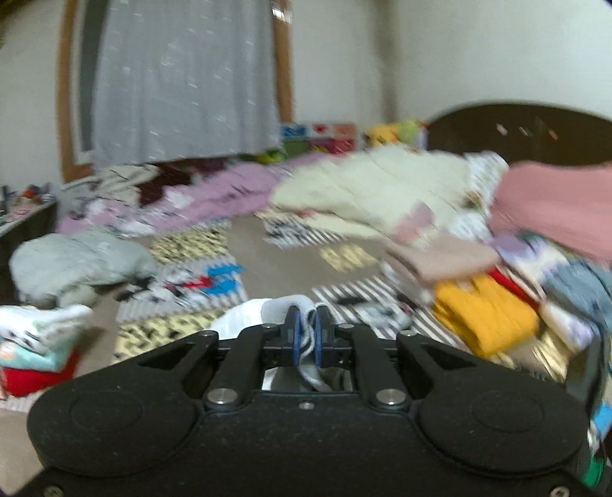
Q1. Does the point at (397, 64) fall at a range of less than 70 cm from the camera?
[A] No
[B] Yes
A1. [A]

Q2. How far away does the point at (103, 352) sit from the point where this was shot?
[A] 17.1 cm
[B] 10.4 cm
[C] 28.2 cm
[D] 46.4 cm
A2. [D]

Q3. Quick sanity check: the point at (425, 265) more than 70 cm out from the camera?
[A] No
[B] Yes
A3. [A]

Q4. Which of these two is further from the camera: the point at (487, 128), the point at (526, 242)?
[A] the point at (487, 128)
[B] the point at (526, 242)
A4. [A]

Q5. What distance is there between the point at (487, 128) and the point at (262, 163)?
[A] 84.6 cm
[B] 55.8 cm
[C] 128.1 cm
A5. [C]

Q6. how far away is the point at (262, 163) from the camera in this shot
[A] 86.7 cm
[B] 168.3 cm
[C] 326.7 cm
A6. [B]

